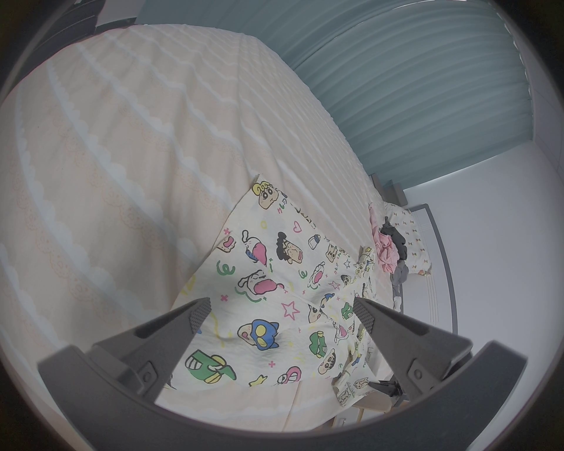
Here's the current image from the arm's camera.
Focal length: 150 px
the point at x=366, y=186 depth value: 91.1cm.
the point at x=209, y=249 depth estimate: 15.4cm.
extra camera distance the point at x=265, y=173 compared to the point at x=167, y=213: 11.7cm.
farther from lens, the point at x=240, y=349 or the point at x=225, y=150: The point at x=225, y=150.
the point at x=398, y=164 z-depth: 126.1cm.
